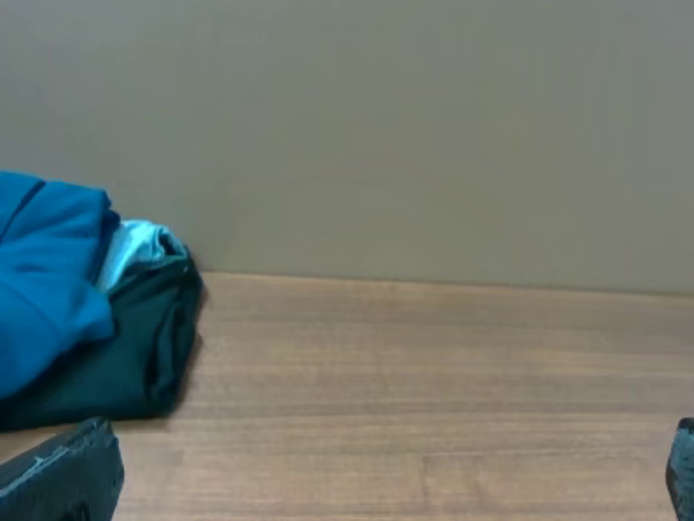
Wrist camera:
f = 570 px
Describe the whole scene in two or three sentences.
A pile of fabric in bright blue, pale shiny blue and dark green sits at the left on a light brown wood-grain surface. A plain greyish wall or panel rises behind it, and the rest of the surface is mostly empty. Dark, worn gripper tips show at the lower left and lower right edges.
what is distance of the point at <58, 123> to the camera
(Unit: centimetres)
Depth: 56.7 cm.
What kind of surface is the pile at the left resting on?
A wood-grain surface
distance camera the point at <388, 464>
(Unit: centimetres)
39.2 cm from the camera.
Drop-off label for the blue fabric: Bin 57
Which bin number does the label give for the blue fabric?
The label says the blue fabric goes in Bin 57.
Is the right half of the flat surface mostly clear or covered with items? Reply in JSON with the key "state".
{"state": "mostly clear"}
For this image, is the plain wall at pixel <504, 88> less than 30 cm away from the camera? Yes or no?
No.
